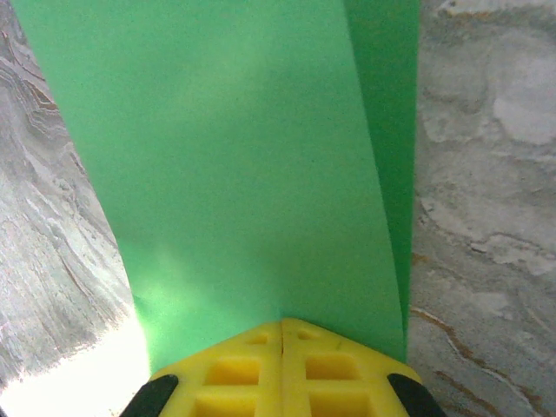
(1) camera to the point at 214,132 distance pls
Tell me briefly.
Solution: 92 millimeters or so.
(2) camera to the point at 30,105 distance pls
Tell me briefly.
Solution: 149 millimeters or so.
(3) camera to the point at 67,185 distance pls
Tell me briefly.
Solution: 146 millimeters or so.
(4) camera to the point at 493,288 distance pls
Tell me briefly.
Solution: 65 millimeters or so.
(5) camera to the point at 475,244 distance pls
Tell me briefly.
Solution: 65 millimeters or so.
